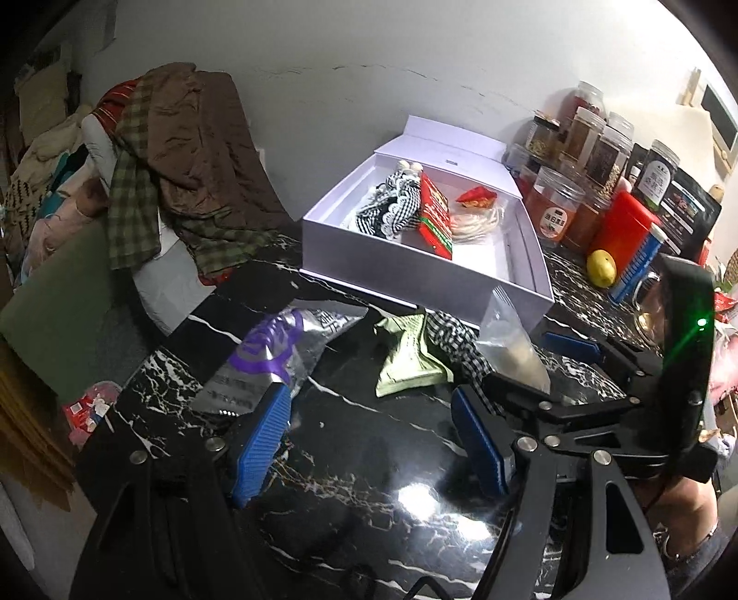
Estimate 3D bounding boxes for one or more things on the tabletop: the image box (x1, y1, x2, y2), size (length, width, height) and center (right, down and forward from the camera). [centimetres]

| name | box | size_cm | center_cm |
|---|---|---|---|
| green snack packet | [375, 314, 453, 397] | [5.3, 5.3, 2.7] | [2.6, 3.9, 19.8] |

